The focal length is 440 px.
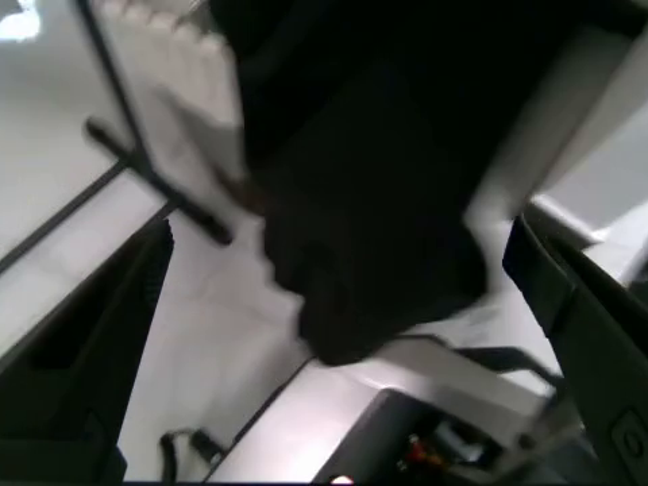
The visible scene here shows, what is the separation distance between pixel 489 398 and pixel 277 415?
24.6cm

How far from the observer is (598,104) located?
1044mm

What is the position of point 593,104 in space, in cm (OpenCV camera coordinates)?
(67.6, -34.9, 112.9)

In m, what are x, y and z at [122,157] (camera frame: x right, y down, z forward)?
(-0.409, -0.173, 0.867)

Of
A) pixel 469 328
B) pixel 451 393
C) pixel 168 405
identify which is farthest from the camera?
pixel 469 328

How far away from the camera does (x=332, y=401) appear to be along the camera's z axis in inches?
20.32

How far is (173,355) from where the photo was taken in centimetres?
74.5

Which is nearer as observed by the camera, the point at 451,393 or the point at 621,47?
the point at 451,393

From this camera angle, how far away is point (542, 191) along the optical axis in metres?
0.875

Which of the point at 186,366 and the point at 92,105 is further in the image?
the point at 92,105

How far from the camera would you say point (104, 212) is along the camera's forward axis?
83.3cm

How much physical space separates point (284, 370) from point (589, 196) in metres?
0.628

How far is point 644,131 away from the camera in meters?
0.671

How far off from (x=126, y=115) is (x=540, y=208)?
0.778m

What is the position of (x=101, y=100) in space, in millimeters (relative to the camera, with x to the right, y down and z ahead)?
(-488, -312, 934)

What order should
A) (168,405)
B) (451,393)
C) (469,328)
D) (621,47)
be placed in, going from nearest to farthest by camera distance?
1. (451,393)
2. (168,405)
3. (469,328)
4. (621,47)

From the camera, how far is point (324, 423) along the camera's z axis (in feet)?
1.658

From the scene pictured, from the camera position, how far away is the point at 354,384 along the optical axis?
528 mm

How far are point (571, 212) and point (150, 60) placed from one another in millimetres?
774

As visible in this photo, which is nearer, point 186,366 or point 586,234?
point 186,366

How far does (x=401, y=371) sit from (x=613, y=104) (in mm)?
717

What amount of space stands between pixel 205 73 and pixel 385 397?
1.431ft

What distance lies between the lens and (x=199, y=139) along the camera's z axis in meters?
0.705
